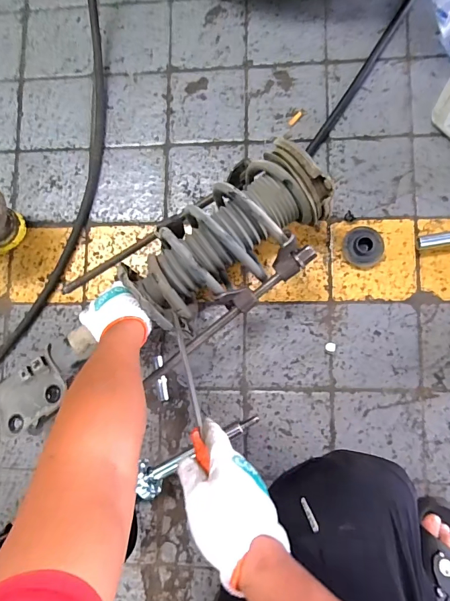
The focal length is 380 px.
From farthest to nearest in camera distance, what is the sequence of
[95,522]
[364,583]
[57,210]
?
[57,210]
[364,583]
[95,522]

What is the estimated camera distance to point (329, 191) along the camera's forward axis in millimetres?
572

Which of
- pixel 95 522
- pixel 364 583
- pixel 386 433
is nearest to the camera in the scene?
pixel 95 522

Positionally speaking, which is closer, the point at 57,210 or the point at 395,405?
the point at 395,405

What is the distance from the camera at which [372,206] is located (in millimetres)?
708

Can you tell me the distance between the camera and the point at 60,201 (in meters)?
0.76

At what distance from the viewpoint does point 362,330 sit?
688 millimetres

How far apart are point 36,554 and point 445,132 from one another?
0.84 meters

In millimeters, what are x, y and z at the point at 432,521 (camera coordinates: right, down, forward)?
(334, 356, 620)

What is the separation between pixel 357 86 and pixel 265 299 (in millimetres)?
447

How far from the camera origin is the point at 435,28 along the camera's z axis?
0.74 metres

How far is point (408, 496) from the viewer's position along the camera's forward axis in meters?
0.42

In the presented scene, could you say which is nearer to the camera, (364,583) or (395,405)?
(364,583)

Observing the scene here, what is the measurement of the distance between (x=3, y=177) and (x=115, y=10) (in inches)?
16.40

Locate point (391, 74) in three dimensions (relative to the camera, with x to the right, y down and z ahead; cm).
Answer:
(32.2, -43.4, 74.2)

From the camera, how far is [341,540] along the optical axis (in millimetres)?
391

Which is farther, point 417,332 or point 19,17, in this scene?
point 19,17

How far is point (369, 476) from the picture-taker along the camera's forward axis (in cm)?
42.2

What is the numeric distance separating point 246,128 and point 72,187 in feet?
1.18

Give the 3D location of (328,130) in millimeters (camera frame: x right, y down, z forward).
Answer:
(197, -321, 729)

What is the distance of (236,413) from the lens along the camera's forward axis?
2.264ft

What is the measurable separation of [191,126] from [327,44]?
1.020ft

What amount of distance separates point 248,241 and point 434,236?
323 millimetres
